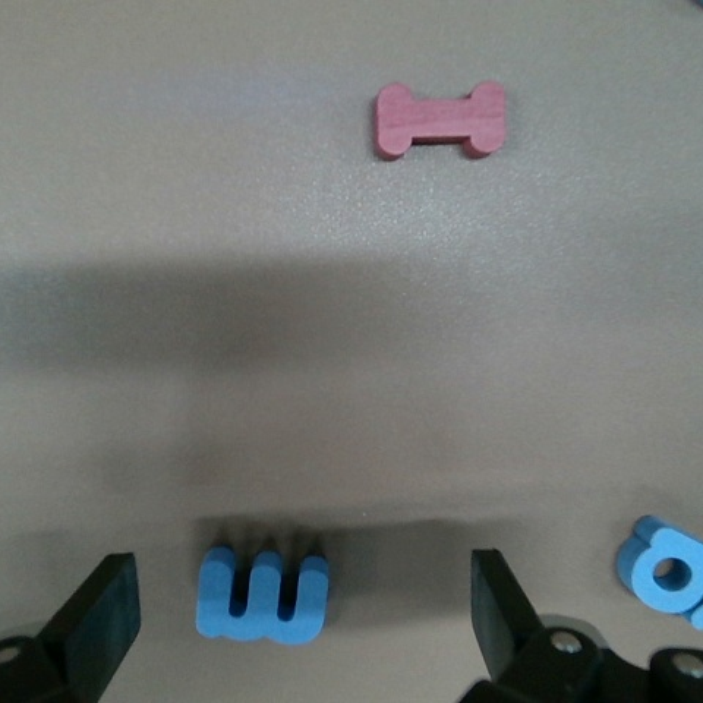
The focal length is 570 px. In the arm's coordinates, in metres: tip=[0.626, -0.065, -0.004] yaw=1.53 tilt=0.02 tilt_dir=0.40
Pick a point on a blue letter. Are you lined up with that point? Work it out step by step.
Blue letter: pixel (262, 595)
Spot straight below the gripper: (306, 560)
Offset right in the image ~ -0.012 m
Offset up in the image ~ -0.005 m
Image right, in the arm's axes = (cos(yaw), sin(yaw)) = (cos(1.53), sin(1.53)) = (0.041, 0.999)
Image up, in the arm's axes = (-sin(yaw), cos(yaw)) = (-0.999, 0.041)
Move = offset right * image right + offset up * image up = -0.012 * (0.041, 0.999) + (-0.005) * (-0.999, 0.041) = (0.005, -0.012) m
Target = tip + move = (0.626, -0.065) + (0.005, -0.012) = (0.631, -0.077) m
Length of the move = sqrt(0.005**2 + (-0.012)**2) = 0.013 m
Lined up (within 0.02 m)? 0.013 < 0.02, so yes
